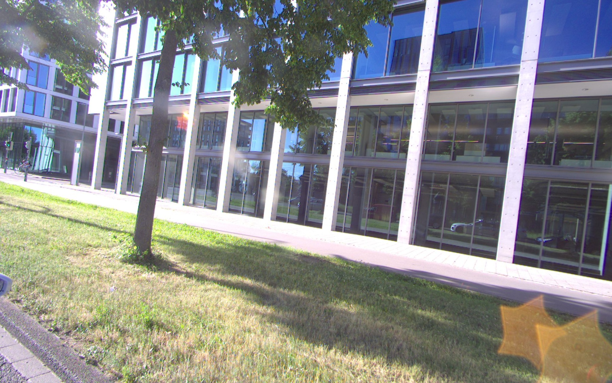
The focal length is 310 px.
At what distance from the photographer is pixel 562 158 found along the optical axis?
2224 centimetres

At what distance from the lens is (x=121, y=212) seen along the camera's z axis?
45.1ft

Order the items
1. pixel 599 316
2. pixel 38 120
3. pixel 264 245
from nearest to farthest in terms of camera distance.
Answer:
pixel 599 316 < pixel 264 245 < pixel 38 120

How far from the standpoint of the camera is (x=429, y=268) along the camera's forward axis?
29.1ft

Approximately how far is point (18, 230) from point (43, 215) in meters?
2.67

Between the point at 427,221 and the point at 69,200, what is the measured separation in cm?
1900

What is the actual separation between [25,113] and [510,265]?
170 ft

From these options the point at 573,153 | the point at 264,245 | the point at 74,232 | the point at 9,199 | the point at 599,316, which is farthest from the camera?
the point at 573,153

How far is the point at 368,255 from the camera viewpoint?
982 centimetres

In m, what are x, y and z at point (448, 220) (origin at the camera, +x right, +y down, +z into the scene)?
(6.52, 0.89, 14.59)

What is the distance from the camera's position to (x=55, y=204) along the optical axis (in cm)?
1252

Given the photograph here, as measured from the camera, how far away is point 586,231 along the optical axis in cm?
1204

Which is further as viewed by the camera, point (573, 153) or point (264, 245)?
point (573, 153)

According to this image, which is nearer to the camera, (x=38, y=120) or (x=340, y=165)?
(x=340, y=165)

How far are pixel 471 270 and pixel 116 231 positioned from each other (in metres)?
9.96

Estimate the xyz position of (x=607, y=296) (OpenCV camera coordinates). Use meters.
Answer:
(7.60, 2.36, 7.98)

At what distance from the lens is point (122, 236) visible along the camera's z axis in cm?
754

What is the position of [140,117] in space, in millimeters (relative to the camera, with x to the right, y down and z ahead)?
(-15050, -7097, 28300)

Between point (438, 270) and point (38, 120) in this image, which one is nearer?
point (438, 270)

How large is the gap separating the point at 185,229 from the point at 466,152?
67.1ft

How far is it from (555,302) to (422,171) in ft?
30.1

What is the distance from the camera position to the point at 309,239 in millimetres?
12028

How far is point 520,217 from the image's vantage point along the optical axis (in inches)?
518
